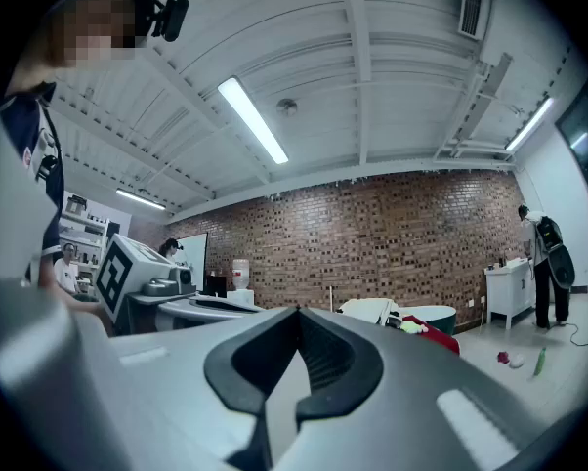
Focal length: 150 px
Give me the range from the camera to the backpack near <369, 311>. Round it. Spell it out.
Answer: seventy-three centimetres
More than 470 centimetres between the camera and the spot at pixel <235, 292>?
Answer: no
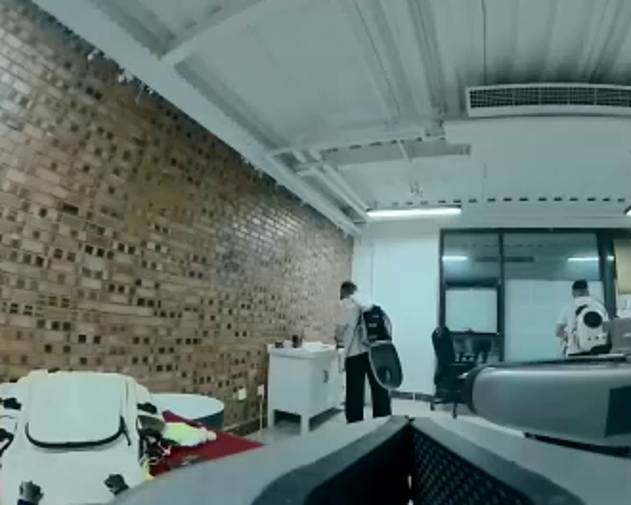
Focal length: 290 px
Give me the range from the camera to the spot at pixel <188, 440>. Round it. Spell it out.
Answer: sixty-four centimetres
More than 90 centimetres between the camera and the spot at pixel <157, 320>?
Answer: yes
